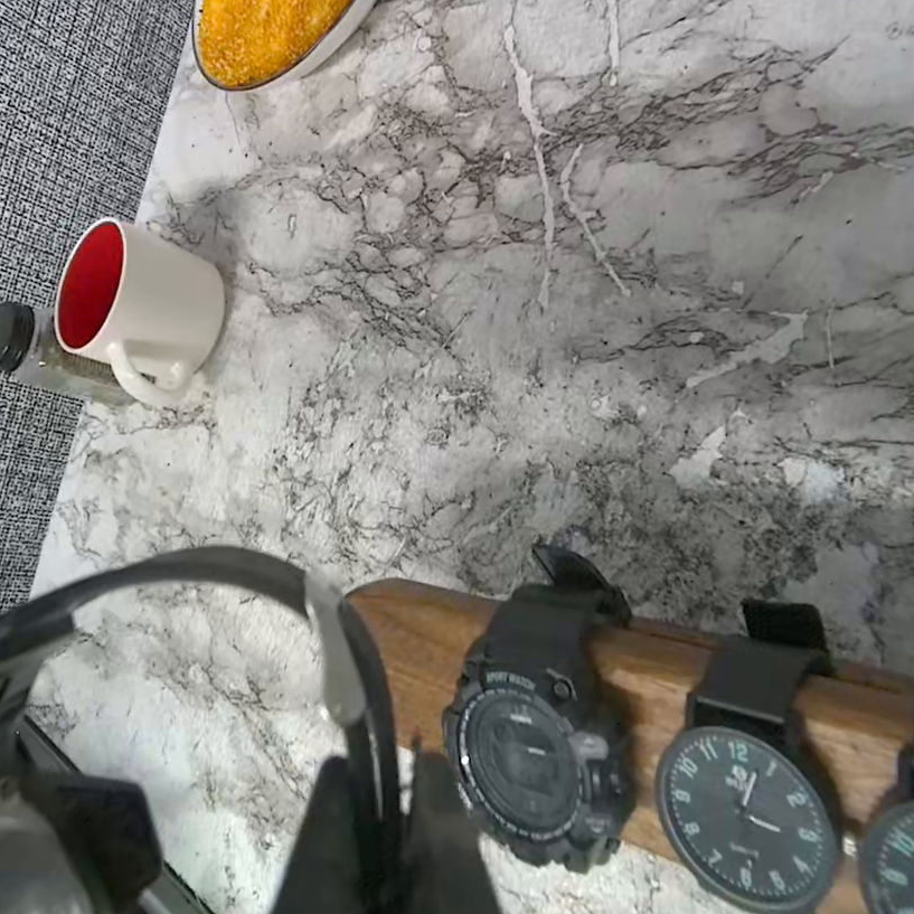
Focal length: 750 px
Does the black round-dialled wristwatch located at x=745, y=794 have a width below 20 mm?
nope
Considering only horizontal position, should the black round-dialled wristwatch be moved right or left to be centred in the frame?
left
